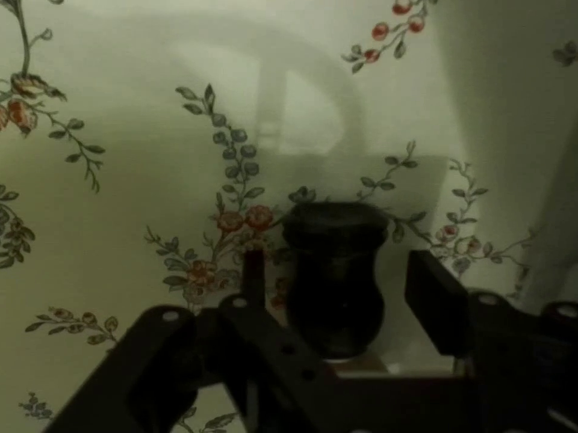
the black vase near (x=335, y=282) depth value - 0.158 m.
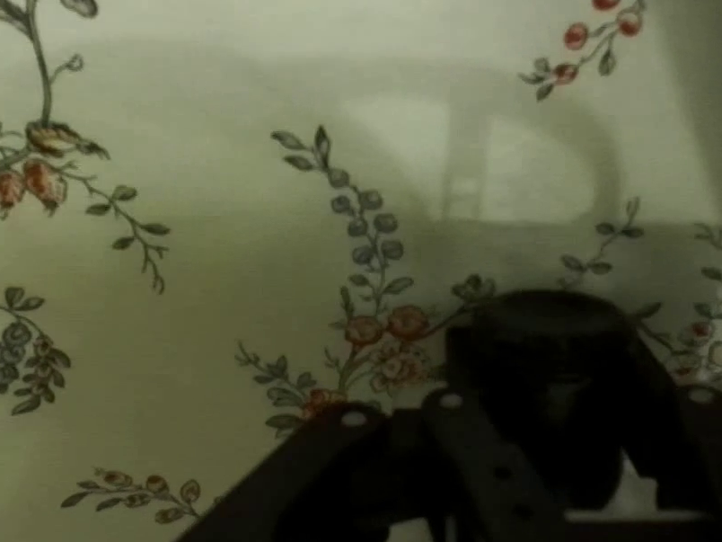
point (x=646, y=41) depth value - 0.136 m.
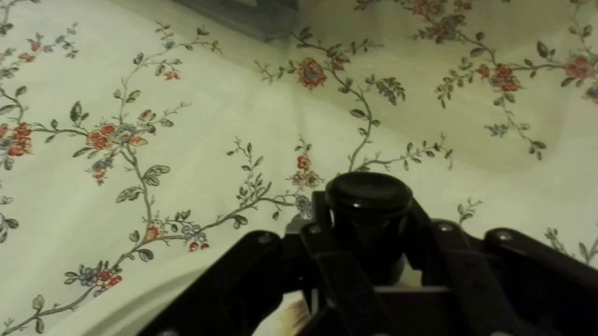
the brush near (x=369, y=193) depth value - 0.141 m.
